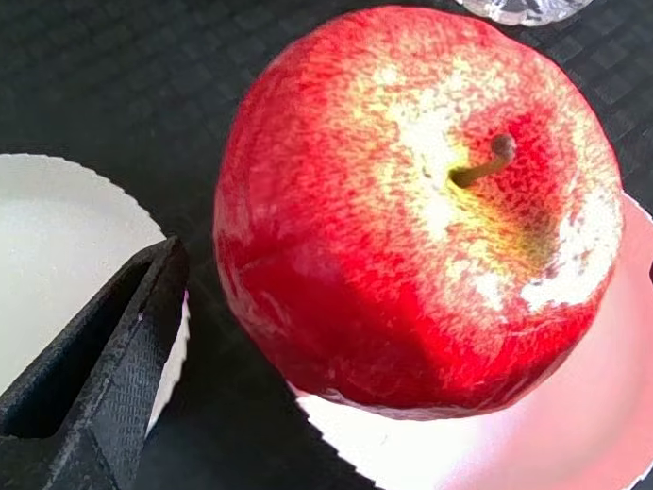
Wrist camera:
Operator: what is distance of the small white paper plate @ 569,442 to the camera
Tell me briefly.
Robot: 0.144 metres.
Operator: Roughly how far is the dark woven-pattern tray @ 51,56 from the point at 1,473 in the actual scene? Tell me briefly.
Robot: Estimated: 0.179 metres.
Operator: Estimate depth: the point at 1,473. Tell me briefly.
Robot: Roughly 0.070 metres from the viewpoint.
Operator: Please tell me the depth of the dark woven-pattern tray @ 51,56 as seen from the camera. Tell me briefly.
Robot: Its depth is about 0.215 metres.
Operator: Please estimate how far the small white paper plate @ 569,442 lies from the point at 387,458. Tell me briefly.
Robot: Looks like 0.046 metres.
